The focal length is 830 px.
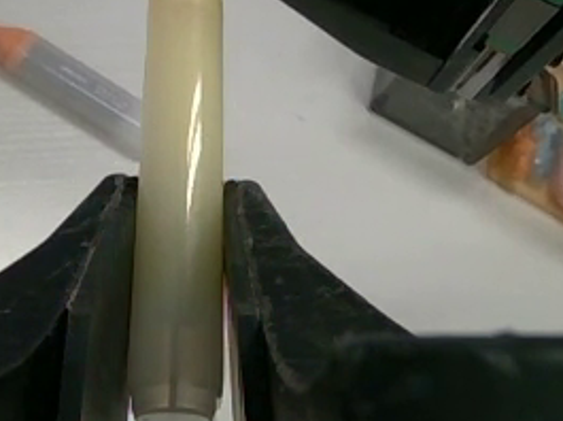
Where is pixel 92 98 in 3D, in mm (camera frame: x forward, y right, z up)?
(383, -89, 52)

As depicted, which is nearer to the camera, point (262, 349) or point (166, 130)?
point (262, 349)

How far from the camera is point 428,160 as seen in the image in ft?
1.582

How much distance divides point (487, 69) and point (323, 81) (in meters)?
0.296

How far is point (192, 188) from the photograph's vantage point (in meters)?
0.128

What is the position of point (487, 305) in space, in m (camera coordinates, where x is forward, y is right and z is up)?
(0.445, 0.105, -0.047)

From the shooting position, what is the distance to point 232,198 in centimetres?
12.8

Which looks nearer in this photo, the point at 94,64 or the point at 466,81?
the point at 466,81

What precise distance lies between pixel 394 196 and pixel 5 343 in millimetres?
387

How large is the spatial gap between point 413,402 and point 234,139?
0.387m

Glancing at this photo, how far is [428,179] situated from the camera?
47.3 centimetres

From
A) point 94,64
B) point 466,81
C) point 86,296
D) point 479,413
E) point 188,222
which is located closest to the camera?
point 479,413

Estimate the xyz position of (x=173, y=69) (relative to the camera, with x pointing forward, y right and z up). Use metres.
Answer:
(0.140, -0.019, 0.024)

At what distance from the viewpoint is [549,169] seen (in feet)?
1.602

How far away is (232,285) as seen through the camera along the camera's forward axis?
95 mm

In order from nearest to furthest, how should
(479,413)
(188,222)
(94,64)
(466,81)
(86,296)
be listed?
(479,413)
(86,296)
(188,222)
(466,81)
(94,64)

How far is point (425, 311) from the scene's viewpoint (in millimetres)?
422

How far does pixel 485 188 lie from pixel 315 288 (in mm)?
414

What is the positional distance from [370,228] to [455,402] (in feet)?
1.311

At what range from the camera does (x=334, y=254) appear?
1.352 feet

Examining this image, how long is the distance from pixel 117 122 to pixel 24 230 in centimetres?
7.6

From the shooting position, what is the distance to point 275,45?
0.469 meters

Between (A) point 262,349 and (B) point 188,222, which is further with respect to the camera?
(B) point 188,222
